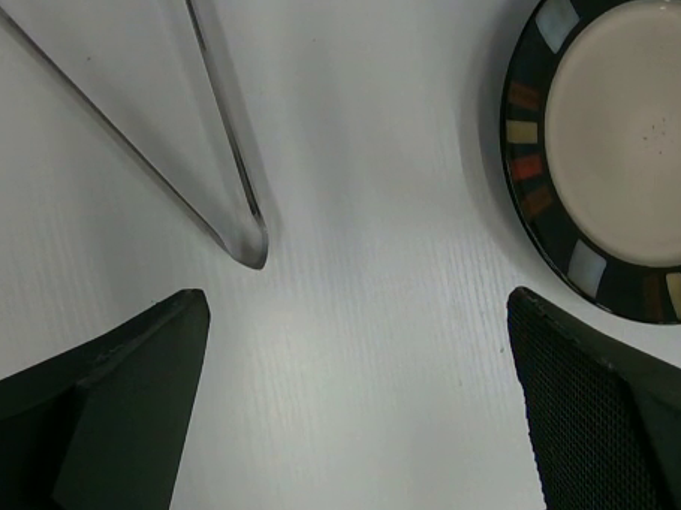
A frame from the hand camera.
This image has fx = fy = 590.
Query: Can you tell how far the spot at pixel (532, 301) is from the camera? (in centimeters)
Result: Roughly 13.4 centimeters.
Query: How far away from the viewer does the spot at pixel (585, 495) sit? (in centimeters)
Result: 10.0 centimeters from the camera.
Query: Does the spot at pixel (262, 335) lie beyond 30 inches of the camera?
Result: no
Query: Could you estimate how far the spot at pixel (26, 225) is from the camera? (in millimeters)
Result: It's 290 millimeters away.
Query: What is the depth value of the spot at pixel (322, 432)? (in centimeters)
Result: I'd estimate 32.8 centimeters.
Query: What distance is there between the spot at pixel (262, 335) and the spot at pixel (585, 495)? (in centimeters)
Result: That's roughly 23.3 centimeters.
